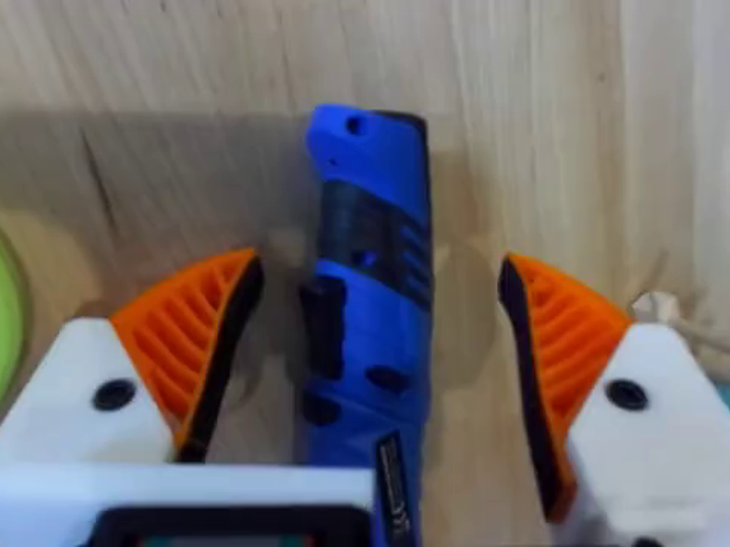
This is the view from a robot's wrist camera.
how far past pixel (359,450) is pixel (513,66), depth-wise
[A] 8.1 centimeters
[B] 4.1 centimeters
[B]
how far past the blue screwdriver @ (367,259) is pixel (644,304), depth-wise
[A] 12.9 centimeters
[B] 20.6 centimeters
[A]
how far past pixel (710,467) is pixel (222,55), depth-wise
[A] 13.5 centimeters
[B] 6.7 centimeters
[B]
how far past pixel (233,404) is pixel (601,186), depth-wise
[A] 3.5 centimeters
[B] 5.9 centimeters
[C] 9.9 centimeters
[B]
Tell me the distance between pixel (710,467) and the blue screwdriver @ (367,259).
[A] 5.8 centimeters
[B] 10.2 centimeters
[B]
